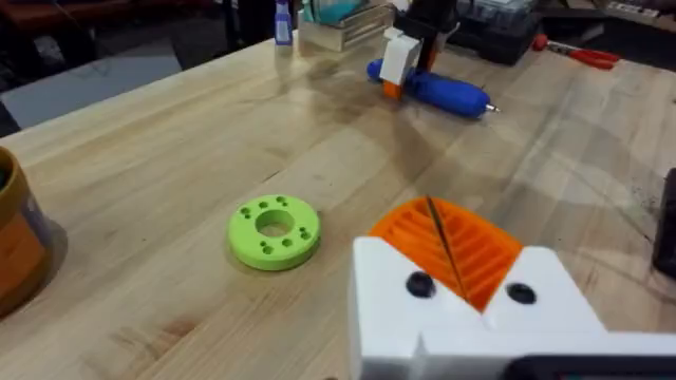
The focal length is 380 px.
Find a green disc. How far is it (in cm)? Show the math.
Location: (273, 227)
Edge pixels: (227, 232), (319, 232)
Apparent span = 319 − 227 = 92 px
Physical span ≈ 8.7 cm
Distance from the camera = focal length × physical span / apparent span = 380 × 8.7 / 92 = 35.9 cm
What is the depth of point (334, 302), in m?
0.336
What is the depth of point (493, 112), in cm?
60.2
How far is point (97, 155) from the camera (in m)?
0.480
